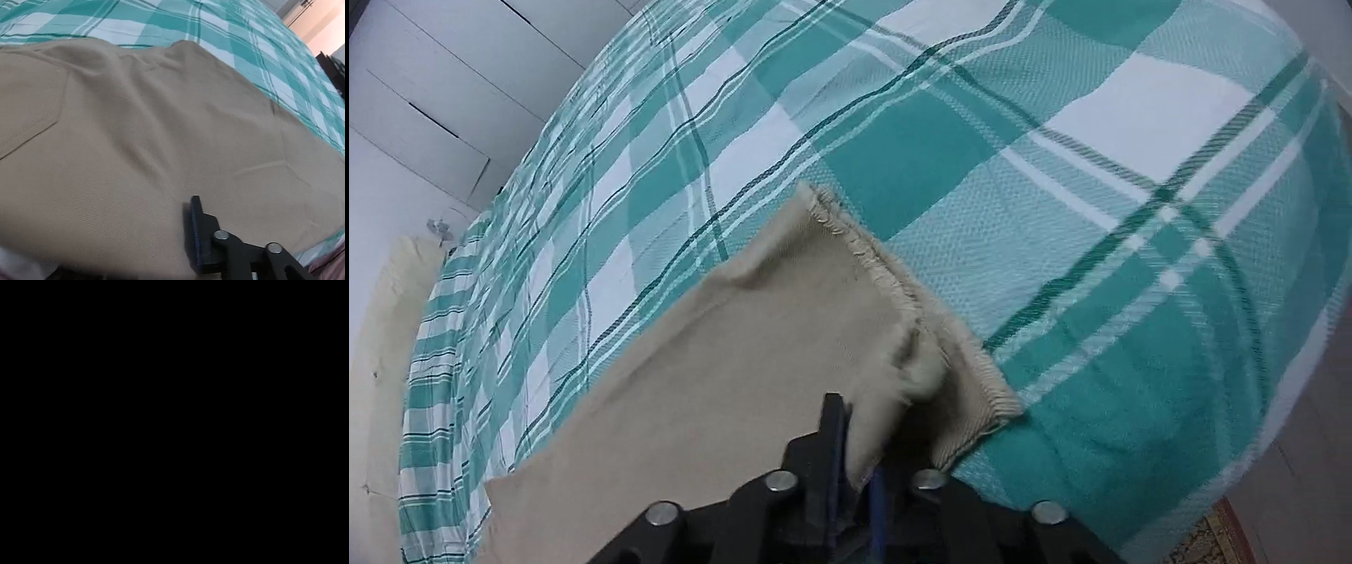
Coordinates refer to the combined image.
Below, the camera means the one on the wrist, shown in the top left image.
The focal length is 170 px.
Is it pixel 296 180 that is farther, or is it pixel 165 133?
pixel 296 180

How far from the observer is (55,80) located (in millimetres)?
140

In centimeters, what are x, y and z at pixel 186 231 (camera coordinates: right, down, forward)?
(1.0, 6.3, 10.9)

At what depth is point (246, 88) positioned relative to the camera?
0.747 feet

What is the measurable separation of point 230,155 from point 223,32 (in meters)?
0.312

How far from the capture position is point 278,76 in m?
0.337

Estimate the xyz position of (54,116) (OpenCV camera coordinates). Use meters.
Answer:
(-0.099, -0.023, 0.123)

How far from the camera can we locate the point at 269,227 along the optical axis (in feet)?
0.493

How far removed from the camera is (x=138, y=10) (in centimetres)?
27.0

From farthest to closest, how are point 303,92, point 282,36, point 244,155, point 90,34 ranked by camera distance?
point 282,36 → point 303,92 → point 90,34 → point 244,155

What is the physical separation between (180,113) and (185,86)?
0.043 m

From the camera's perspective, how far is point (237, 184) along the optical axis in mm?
160

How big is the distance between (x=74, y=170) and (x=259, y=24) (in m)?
0.722

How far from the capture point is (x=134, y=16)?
25.7 cm

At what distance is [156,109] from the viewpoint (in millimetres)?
165

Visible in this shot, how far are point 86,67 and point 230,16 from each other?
18.29 inches

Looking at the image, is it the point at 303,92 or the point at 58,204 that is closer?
the point at 58,204
